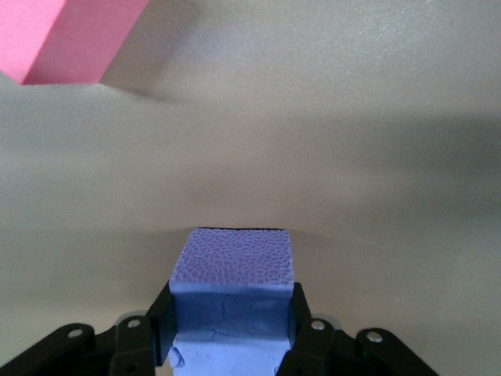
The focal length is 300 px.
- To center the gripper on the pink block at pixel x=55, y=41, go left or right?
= left
